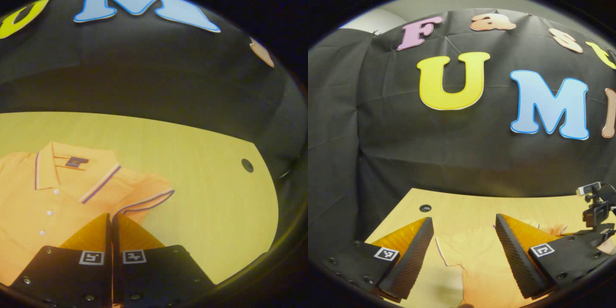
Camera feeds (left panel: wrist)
Identify whichever of the orange polo shirt at (x=25, y=205) and the pale wooden table at (x=205, y=188) lies farther from the camera. Answer: Between the orange polo shirt at (x=25, y=205) and the pale wooden table at (x=205, y=188), the greater distance from the camera belongs to the pale wooden table.
Is the spot at (x=138, y=73) in excess of 0.2 m from the lens? (Y/N) Answer: Y
How far is the pale wooden table at (x=205, y=188) located from the spot at (x=138, y=73)? Answer: A string stretched from the pale wooden table at (x=205, y=188) to the spot at (x=138, y=73) would measure 0.34 m.
How far is the spot at (x=193, y=234) from me, looking through this camera? Answer: The spot at (x=193, y=234) appears at a camera distance of 0.18 m.
Report the point-to-point distance between the spot at (x=64, y=181) and the orange polo shirt at (x=25, y=205). Answer: Measured point to point, the spot at (x=64, y=181) and the orange polo shirt at (x=25, y=205) are 0.09 m apart.
Kindly provide the distance between the spot at (x=40, y=223) and the spot at (x=82, y=198). Answer: The distance from the spot at (x=40, y=223) to the spot at (x=82, y=198) is 0.09 m.
How far does the spot at (x=40, y=223) lie from the point of view of this shot? Answer: The camera sees the spot at (x=40, y=223) at a depth of 0.12 m.
Measure how much further back the spot at (x=158, y=154) is relative to the spot at (x=72, y=159). Answer: The spot at (x=158, y=154) sits deeper in the scene than the spot at (x=72, y=159), by 0.08 m.
